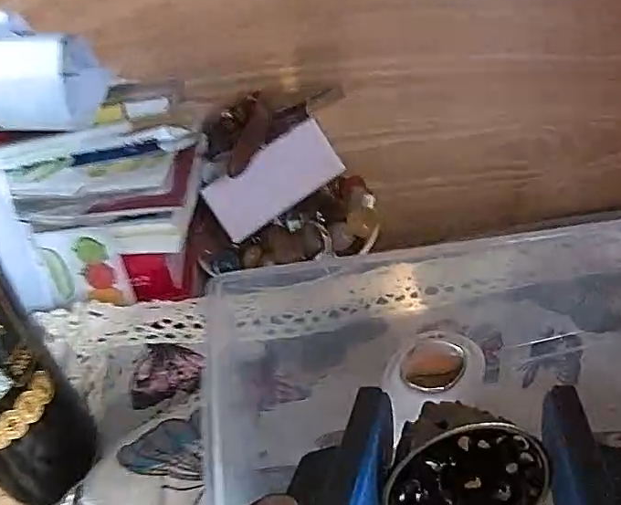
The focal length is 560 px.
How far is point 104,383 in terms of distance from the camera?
289 millimetres

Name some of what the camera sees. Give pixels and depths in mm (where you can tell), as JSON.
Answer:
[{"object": "clear bin", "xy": [251, 311]}, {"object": "round dark disc", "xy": [467, 487], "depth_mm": 98}]

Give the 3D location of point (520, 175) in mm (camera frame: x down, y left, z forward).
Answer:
(-57, -150, 382)

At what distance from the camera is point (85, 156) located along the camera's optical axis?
24.2 cm

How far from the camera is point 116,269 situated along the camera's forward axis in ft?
0.88

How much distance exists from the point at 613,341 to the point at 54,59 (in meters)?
0.31

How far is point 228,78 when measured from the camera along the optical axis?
0.33 m

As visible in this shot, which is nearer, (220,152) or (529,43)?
(220,152)

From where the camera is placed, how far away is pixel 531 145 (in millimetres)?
369

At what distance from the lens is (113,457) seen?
0.25 m

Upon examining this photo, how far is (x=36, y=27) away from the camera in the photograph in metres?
0.30

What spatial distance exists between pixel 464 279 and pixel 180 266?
0.16m

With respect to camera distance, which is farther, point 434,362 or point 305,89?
point 305,89

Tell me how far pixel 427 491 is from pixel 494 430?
0.059 feet

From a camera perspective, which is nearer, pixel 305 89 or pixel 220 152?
pixel 220 152

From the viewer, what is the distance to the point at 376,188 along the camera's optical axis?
38.1 centimetres

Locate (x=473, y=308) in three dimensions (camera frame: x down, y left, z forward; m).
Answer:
(0.032, -0.093, 0.311)

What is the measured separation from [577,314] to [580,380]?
0.05 metres
